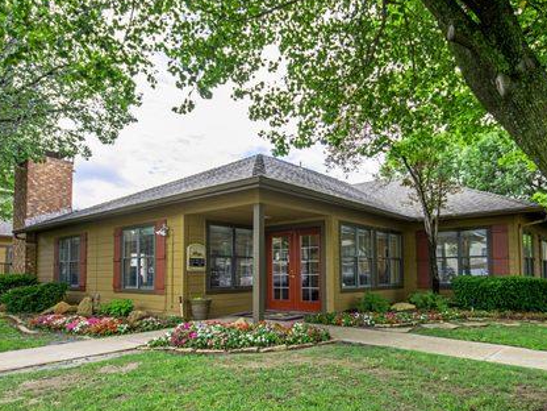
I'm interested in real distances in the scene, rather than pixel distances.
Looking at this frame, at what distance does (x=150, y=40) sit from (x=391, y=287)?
8.64 metres

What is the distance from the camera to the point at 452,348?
618 cm

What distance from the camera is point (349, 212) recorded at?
1020 cm

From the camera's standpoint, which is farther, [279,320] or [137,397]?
[279,320]

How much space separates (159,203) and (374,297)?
5.20 meters

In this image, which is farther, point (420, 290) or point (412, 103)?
point (420, 290)

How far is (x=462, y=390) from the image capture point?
13.4 ft

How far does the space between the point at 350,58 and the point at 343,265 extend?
5061 millimetres

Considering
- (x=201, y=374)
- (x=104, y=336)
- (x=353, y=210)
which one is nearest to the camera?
(x=201, y=374)

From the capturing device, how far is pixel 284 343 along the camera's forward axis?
21.5ft

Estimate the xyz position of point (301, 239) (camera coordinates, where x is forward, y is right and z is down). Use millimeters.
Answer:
(10589, 701, 809)

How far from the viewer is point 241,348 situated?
6.32 metres

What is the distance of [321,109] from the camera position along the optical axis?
6902 millimetres

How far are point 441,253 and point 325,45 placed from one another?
7.43 meters

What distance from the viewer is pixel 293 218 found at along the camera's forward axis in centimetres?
1028

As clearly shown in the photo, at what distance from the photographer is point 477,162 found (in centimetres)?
2085

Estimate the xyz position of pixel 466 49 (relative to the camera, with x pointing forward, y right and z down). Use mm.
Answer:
(3120, 1416, -1145)

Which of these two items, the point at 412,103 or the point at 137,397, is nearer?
the point at 137,397

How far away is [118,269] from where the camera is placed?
11.0 metres

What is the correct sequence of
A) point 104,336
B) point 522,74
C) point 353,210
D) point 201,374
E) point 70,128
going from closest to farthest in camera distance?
point 522,74 → point 201,374 → point 104,336 → point 353,210 → point 70,128

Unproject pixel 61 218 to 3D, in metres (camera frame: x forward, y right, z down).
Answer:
(12.97, -5.99, 0.35)

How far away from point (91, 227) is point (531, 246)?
1210 cm

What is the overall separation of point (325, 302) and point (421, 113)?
4595mm
